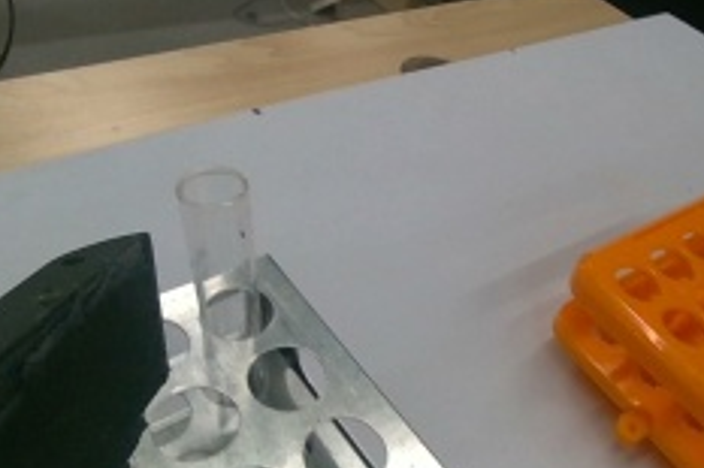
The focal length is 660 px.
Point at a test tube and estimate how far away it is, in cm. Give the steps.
Pixel: (225, 321)
Edge pixels: (208, 170), (240, 340)
Size in the image = sqrt((240 - 208)**2 + (340 - 170)**2) = 173 px
Physical size ~ 4.3 cm
Distance = focal length * physical size / size in the image = 660 * 4.3 / 173 = 16.4 cm
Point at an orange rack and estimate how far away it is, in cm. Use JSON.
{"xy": [684, 327], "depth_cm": 23.6}
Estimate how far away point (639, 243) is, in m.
0.257
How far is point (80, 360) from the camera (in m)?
0.070
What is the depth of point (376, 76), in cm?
43.9
